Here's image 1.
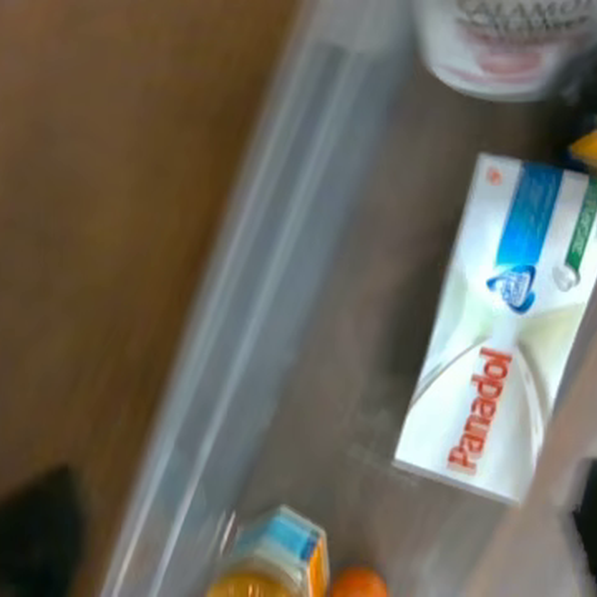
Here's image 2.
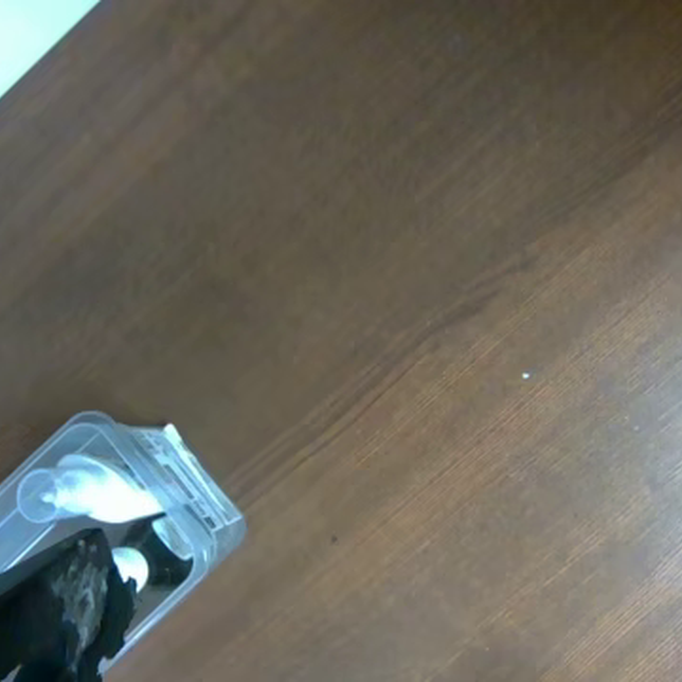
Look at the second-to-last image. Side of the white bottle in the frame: right.
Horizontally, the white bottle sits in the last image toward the left.
